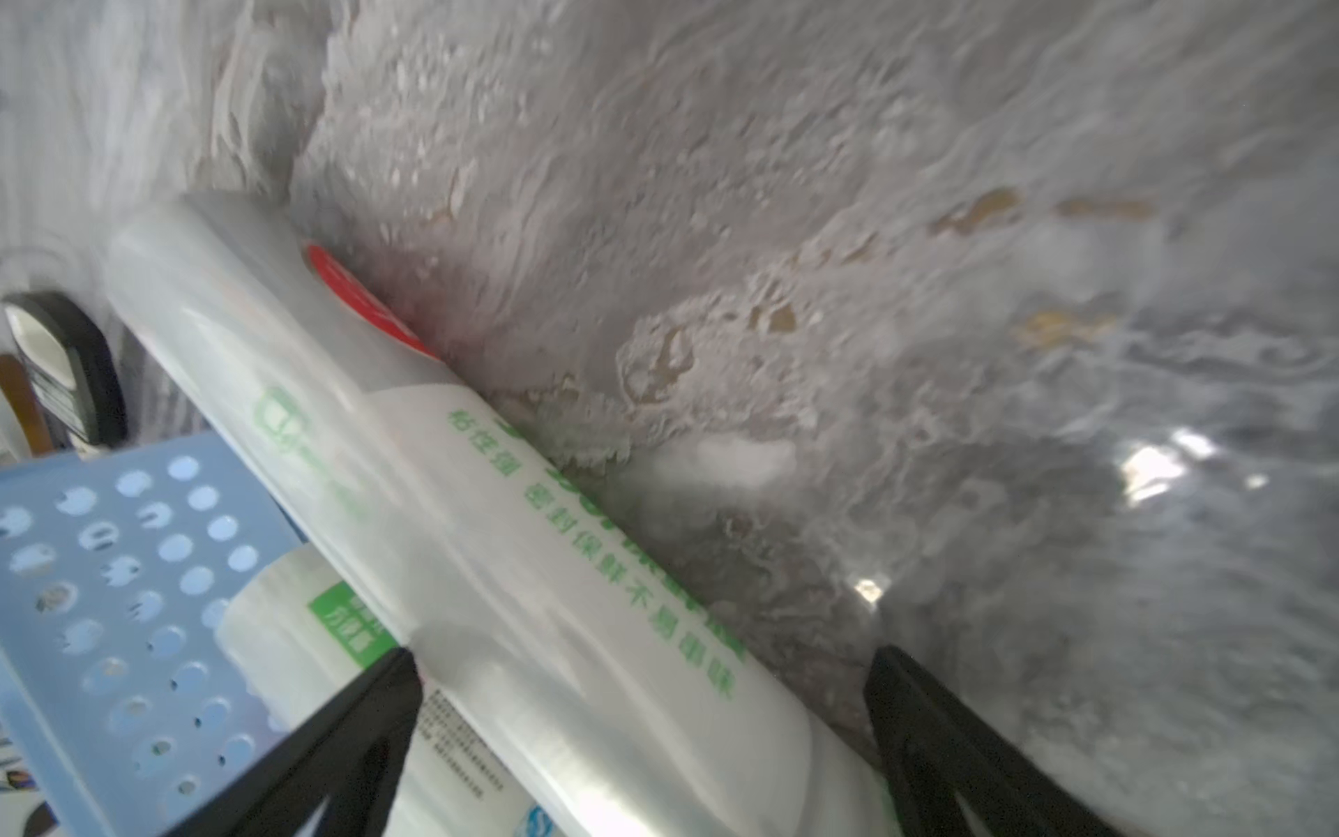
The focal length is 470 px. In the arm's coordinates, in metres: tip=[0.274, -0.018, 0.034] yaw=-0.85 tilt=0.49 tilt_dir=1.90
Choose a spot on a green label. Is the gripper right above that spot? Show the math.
Green label: pixel (341, 612)
Going straight down, the gripper lands at: (655, 679)
Error right in the picture: about -0.079 m
Error up in the picture: about -0.002 m
Picture right, in the arm's axes = (cos(yaw), sin(yaw)) = (cos(-0.85), sin(-0.85)) = (0.660, -0.751)
Picture up, in the arm's axes = (-sin(yaw), cos(yaw)) = (0.751, 0.660)
Move = error right * picture right + error up * picture up = -0.079 * (0.660, -0.751) + (-0.002) * (0.751, 0.660) = (-0.054, 0.058) m
Goal = tip + move = (0.274, -0.018) + (-0.054, 0.058) = (0.220, 0.040) m
Distance to move = sqrt((-0.054)^2 + 0.058^2) = 0.079 m
Lined up (within 0.02 m)? 0.079 >= 0.02, so no
